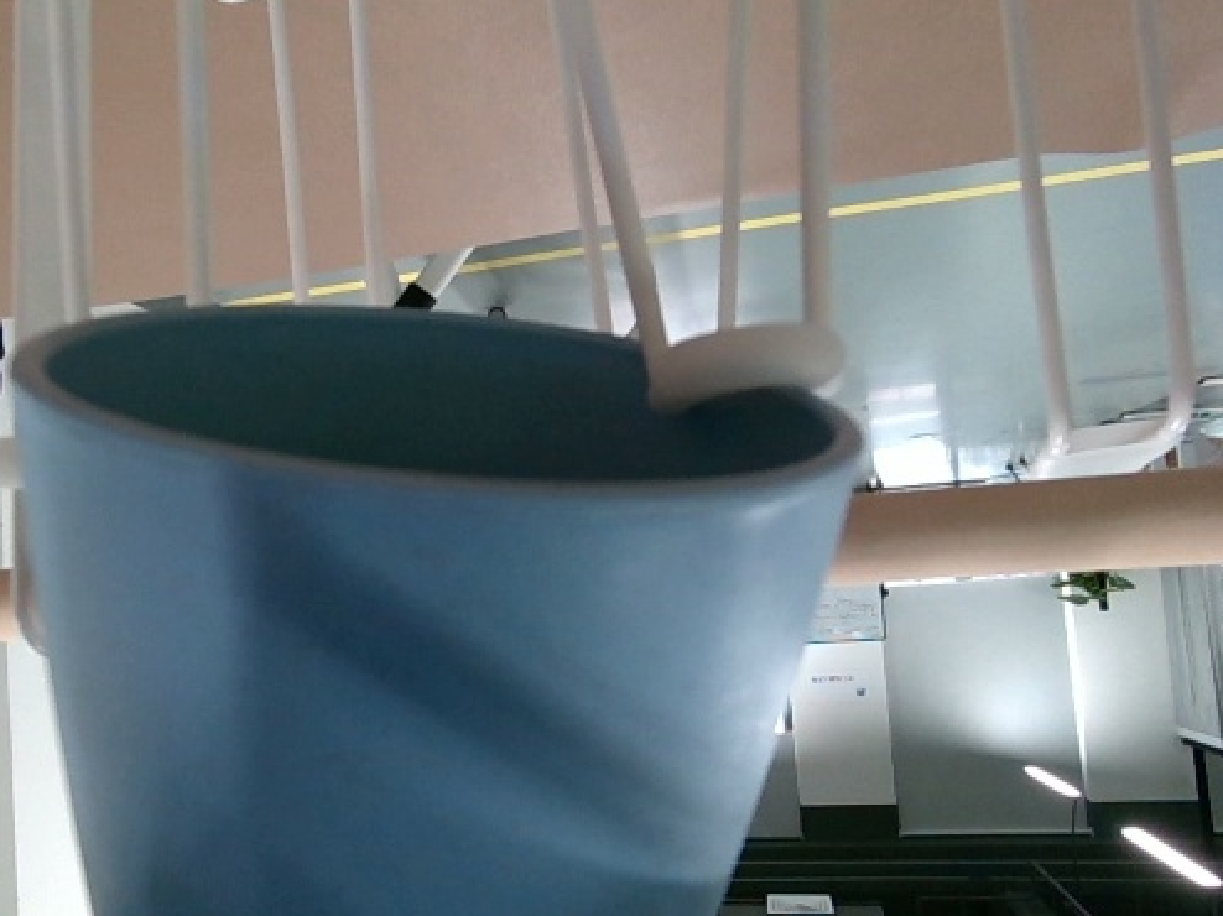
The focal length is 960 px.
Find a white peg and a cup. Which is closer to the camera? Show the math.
White peg: at (746, 367), depth ≈ 10.5 cm
Cup: at (424, 748), depth ≈ 7.7 cm
Comparison: 7.7 < 10.5
Answer: cup
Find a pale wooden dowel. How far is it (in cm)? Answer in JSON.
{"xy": [1070, 531], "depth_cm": 13.0}
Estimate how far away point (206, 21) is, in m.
0.276
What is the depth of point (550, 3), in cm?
26.4
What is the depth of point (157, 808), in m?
0.085
